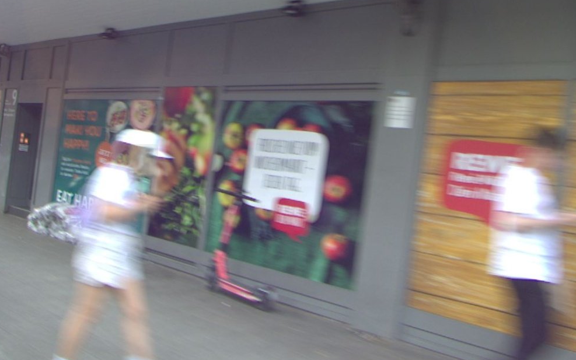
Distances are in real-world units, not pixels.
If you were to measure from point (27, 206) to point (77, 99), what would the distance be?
3155 mm

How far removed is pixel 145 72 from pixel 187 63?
0.96 metres

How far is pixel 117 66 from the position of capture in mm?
9090

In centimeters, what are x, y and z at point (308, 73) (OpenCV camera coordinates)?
(22, -118, 673)

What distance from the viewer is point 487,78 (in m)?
5.53

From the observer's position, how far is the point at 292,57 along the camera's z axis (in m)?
6.92

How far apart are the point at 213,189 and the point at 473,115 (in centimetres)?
339

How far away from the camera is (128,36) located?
9.00m

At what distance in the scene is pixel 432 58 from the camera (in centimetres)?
579

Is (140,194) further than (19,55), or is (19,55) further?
(19,55)

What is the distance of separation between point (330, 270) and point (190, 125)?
2984 mm

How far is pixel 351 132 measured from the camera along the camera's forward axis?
20.8ft

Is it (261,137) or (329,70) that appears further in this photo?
(261,137)

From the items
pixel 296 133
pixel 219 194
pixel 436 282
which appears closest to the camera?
pixel 436 282

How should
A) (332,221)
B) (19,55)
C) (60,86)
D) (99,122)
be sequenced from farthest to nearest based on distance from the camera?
1. (19,55)
2. (60,86)
3. (99,122)
4. (332,221)

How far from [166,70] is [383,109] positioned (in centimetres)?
369

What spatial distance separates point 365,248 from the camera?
601 cm

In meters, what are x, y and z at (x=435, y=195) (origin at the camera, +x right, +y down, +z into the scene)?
(1.40, 0.14, 5.75)

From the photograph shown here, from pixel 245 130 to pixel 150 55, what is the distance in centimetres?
232

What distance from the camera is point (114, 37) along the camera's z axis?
911cm

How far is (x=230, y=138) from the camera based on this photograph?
746 cm

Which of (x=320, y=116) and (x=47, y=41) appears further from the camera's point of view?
(x=47, y=41)

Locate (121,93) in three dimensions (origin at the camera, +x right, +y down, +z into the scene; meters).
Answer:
(-2.70, -1.34, 9.04)
